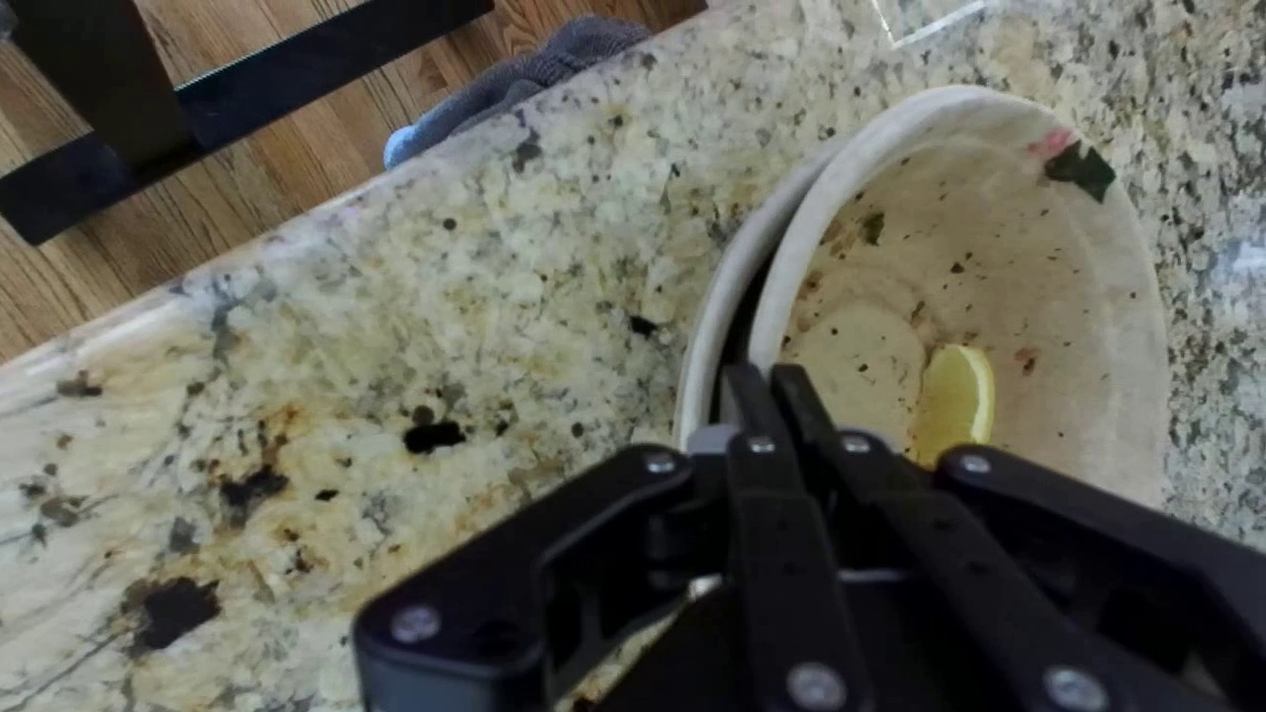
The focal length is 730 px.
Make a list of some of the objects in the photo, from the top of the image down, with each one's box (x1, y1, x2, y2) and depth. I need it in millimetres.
1. black metal stool: [0, 0, 494, 245]; 573 mm
2. gray cloth: [384, 17, 650, 169]; 378 mm
3. yellow lemon wedge: [910, 344, 995, 468]; 247 mm

